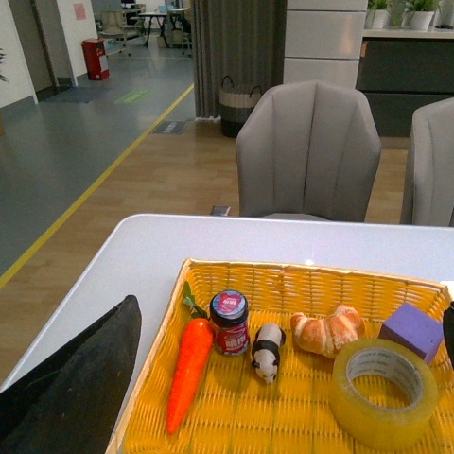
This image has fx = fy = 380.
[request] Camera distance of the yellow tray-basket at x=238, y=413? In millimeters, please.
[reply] 424 mm.
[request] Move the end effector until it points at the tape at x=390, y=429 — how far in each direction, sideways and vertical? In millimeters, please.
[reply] 127 mm right, then 286 mm down.
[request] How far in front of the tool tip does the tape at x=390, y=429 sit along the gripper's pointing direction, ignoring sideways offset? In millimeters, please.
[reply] 146 mm.
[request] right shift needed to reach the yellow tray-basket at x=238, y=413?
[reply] Nope.
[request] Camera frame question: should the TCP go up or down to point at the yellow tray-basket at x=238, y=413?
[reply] Down.
